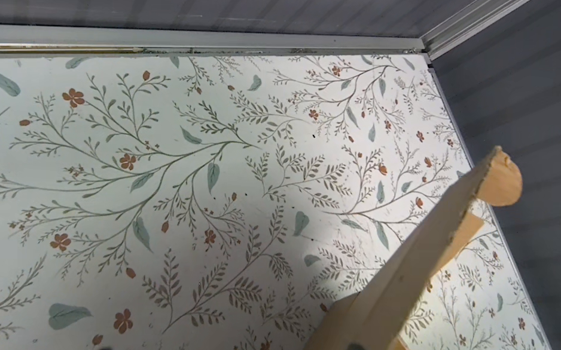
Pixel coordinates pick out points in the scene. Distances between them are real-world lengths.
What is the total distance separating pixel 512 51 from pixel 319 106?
15.38 inches

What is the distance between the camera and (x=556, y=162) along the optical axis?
703mm

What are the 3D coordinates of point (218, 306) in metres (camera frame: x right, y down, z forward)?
(-0.062, 0.116, 0.389)

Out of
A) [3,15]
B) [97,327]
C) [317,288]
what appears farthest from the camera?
[317,288]

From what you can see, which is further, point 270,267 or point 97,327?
point 270,267

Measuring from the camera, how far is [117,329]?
0.330 m

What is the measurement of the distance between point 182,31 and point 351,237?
1.029 ft

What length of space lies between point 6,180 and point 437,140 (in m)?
0.612

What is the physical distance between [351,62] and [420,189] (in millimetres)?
202

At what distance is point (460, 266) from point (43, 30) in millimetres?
607

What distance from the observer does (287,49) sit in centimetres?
55.4

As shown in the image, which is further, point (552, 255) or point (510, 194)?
point (552, 255)

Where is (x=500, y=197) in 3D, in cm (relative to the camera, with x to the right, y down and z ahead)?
(14.4, 1.2, 29.4)

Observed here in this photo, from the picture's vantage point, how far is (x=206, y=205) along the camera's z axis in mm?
410

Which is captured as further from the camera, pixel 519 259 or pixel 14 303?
pixel 519 259

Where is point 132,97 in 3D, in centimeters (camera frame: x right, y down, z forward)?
(-15.3, -7.5, 39.2)

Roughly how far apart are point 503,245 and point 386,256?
31.1 centimetres

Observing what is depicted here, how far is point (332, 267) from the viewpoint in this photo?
0.486 metres

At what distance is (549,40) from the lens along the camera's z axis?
681 mm

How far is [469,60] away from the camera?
2.535 ft

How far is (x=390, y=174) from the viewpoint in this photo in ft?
1.951

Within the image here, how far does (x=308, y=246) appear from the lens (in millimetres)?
474

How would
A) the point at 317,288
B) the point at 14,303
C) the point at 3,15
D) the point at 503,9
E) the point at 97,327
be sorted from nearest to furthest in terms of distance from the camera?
1. the point at 14,303
2. the point at 97,327
3. the point at 3,15
4. the point at 317,288
5. the point at 503,9
